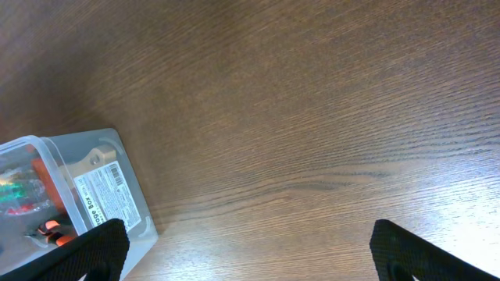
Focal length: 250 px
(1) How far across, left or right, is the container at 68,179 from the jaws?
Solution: left 17.4 centimeters
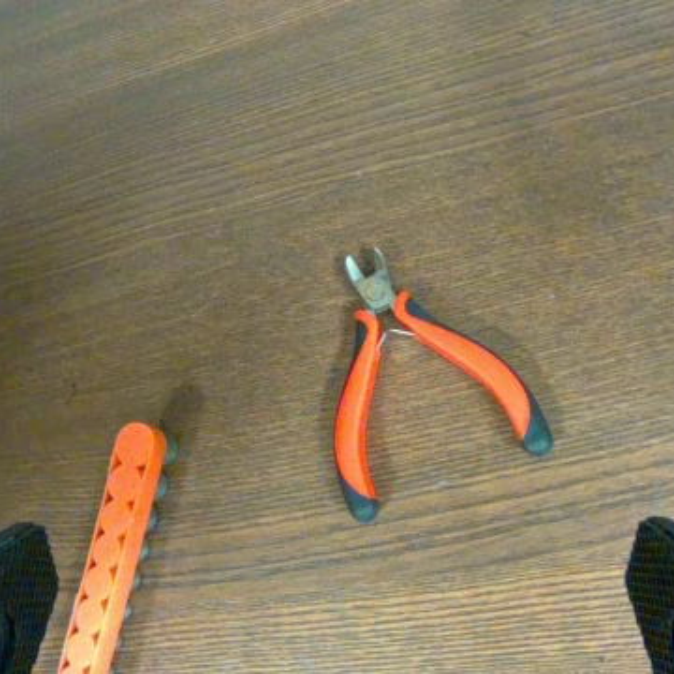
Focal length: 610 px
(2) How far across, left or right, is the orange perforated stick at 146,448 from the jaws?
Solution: left 8.2 centimeters
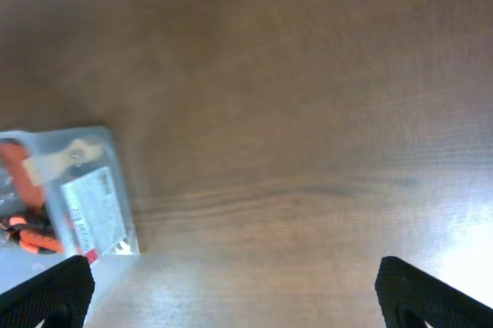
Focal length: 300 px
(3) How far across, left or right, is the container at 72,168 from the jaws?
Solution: left 14.7 centimeters
